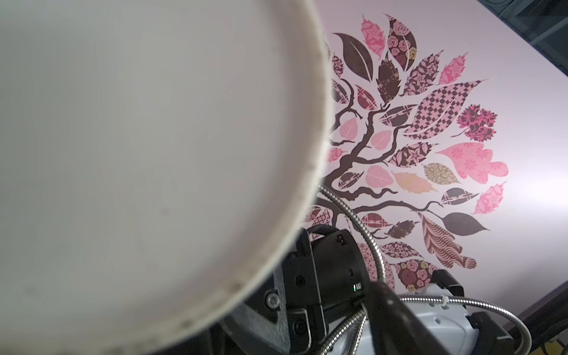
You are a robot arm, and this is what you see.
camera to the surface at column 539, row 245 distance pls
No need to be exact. Depth: 63 cm.
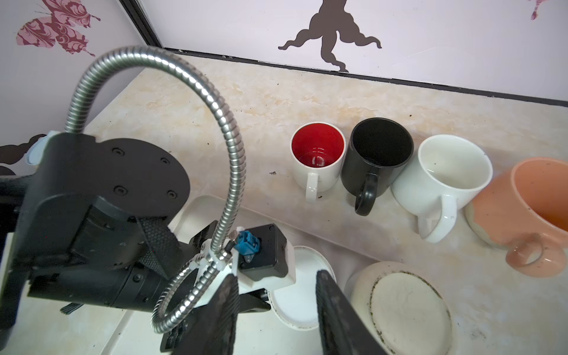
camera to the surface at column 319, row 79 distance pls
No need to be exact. Depth: 50 cm.
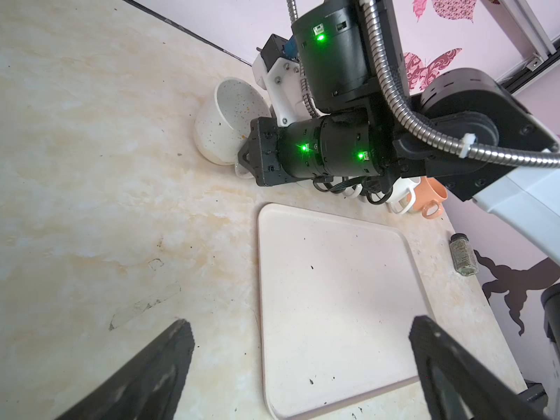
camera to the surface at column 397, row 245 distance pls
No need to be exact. Depth: 53 cm.
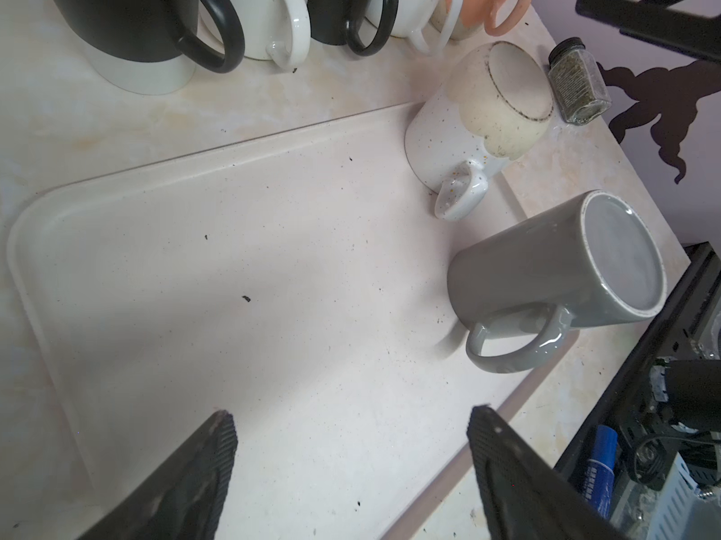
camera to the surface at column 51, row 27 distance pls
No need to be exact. Depth: 19 cm.
